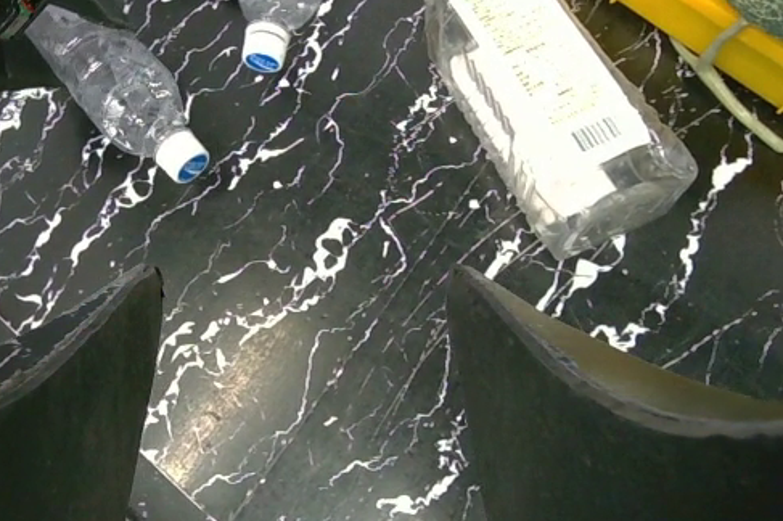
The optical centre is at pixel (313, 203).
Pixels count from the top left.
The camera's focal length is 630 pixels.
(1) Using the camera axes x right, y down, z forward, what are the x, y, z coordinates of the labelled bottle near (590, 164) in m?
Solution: (0.143, -0.020, 0.324)
